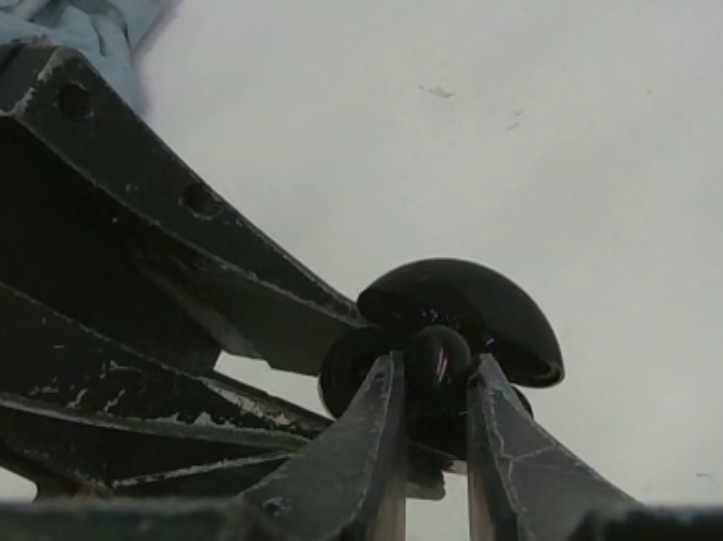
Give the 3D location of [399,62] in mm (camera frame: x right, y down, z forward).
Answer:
(32, -173, 617)

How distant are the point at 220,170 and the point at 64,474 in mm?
416

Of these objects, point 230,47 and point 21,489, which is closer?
point 21,489

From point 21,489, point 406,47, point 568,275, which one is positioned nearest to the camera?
point 21,489

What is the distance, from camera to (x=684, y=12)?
629 millimetres

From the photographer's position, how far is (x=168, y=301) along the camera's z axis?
7.72 inches

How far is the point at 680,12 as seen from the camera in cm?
62.9

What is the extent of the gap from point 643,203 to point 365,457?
1.608 feet

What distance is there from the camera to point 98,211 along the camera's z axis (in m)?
0.167

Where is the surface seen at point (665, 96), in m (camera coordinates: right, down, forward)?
(0.250, -0.143, 0.581)

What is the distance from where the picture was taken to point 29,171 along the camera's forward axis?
0.519 ft

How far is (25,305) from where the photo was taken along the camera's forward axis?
0.142 metres

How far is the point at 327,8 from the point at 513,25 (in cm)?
16.4

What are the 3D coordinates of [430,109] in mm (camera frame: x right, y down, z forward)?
(57, -129, 589)

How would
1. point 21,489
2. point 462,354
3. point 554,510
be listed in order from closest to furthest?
point 554,510 → point 462,354 → point 21,489

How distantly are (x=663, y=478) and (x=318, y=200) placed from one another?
12.02 inches

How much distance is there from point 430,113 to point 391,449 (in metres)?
0.513

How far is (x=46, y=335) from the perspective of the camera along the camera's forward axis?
143 mm

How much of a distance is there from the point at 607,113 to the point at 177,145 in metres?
0.340

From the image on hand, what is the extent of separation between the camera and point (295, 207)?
0.548 meters

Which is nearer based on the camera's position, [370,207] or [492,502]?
[492,502]

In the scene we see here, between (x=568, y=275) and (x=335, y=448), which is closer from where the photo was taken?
(x=335, y=448)

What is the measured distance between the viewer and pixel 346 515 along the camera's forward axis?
0.071 metres
